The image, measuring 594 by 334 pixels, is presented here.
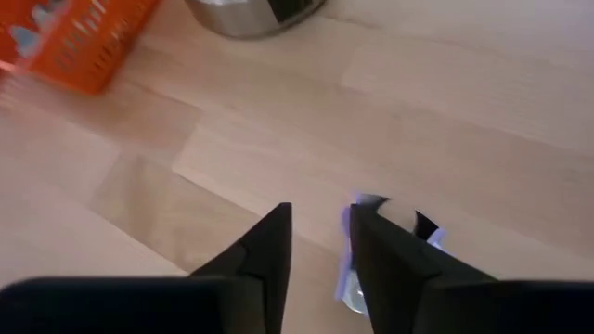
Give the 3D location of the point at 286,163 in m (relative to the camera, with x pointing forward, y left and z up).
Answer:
(0.182, 0.006, 0.002)

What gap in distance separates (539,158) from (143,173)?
0.768ft

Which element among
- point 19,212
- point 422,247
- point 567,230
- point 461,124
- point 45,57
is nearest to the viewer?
point 422,247

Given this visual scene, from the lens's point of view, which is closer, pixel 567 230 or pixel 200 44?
pixel 567 230

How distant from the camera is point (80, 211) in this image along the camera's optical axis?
20.5 centimetres

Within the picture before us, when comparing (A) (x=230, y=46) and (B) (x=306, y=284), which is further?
(A) (x=230, y=46)

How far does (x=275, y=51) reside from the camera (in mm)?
211

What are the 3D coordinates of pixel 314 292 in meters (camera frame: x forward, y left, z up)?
(0.156, -0.010, -0.065)

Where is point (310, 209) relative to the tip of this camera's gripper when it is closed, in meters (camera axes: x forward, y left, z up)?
(0.061, 0.002, -0.005)

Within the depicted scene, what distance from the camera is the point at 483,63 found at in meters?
0.174

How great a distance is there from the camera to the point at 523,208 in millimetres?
146

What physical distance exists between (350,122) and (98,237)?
7.02 inches

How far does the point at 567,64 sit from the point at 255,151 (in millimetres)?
182

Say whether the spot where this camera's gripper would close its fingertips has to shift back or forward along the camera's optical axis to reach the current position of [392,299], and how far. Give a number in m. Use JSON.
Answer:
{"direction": "back", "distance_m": 0.037}

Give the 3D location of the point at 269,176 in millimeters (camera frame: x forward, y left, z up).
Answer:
(182, 16, -6)

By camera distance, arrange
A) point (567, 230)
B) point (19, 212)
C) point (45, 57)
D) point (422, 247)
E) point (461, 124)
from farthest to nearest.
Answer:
point (19, 212) > point (45, 57) > point (461, 124) > point (567, 230) > point (422, 247)

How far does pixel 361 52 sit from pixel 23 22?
0.772ft

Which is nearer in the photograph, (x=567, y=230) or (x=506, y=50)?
(x=567, y=230)

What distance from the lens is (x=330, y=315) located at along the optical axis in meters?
0.151

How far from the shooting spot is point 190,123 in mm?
208

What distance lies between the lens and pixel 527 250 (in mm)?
140

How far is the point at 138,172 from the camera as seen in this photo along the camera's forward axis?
0.205 metres

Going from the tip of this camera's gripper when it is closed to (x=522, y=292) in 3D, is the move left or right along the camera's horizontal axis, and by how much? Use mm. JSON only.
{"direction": "right", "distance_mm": 17}

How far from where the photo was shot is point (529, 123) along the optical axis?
0.518 feet

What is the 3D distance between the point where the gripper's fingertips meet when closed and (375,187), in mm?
66

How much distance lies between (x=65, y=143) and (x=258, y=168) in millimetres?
161

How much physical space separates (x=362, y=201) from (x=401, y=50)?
0.329 feet
